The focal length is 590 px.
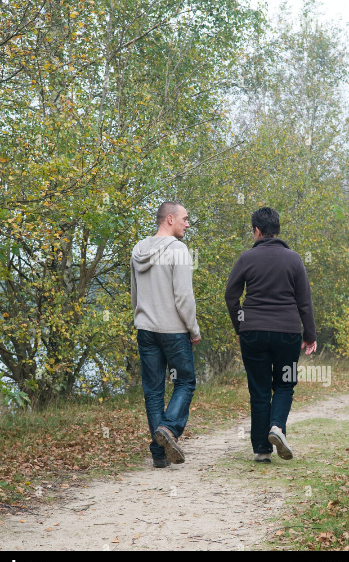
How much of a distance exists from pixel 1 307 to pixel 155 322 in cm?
587

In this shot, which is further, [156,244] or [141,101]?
[141,101]

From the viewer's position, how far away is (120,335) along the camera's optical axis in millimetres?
10066

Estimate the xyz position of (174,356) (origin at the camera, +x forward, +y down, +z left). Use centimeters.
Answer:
(533, 68, 0)

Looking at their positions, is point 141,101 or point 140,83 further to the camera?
point 140,83

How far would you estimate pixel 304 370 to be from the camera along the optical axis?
1587 cm

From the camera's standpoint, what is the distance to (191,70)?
39.8 ft

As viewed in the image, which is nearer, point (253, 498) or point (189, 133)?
point (253, 498)

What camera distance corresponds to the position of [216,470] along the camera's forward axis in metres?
5.34

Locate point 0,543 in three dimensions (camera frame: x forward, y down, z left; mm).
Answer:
(3532, 1564, 1040)

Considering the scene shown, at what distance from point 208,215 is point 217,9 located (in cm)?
457

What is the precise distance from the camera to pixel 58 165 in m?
7.64

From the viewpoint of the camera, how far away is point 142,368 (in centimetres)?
554

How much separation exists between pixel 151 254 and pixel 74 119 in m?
4.19

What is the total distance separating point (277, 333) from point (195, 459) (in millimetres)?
1592

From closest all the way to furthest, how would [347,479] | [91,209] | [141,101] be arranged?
1. [347,479]
2. [91,209]
3. [141,101]

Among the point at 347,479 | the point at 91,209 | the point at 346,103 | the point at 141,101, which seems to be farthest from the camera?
the point at 346,103

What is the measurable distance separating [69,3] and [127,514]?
8900mm

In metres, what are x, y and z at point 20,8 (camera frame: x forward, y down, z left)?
(7.47, -3.45, 1.95)

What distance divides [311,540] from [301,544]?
3.5 inches

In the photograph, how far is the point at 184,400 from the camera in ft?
17.3

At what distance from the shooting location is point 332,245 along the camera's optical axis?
19700 millimetres

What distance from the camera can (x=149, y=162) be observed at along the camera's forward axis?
9750 mm
